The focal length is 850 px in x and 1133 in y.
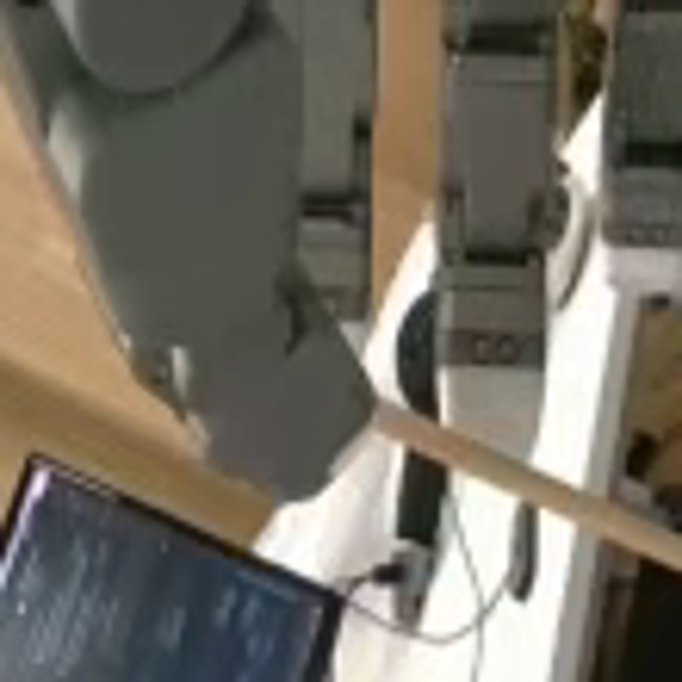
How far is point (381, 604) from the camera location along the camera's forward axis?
3.365 feet

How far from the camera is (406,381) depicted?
2.967 feet

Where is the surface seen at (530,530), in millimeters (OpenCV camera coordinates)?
(137, 103, 605)

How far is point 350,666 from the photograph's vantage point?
111.2 cm

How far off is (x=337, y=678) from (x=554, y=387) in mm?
607

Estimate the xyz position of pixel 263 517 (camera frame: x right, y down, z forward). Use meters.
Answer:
(-0.221, 0.396, 2.618)

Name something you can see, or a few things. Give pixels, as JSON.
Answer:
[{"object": "chopstick", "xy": [554, 499]}]

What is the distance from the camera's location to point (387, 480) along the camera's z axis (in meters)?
0.976

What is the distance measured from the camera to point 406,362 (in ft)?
2.958

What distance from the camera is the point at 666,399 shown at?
1.978 metres

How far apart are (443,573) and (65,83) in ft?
2.562

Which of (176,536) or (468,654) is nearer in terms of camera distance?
(468,654)

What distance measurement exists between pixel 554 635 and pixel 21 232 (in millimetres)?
2281

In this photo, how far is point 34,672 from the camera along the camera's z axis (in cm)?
84.8

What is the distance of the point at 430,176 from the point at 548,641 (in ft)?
8.288

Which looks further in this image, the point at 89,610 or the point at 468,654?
the point at 89,610

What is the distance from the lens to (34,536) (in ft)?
2.861

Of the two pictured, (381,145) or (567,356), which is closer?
(567,356)
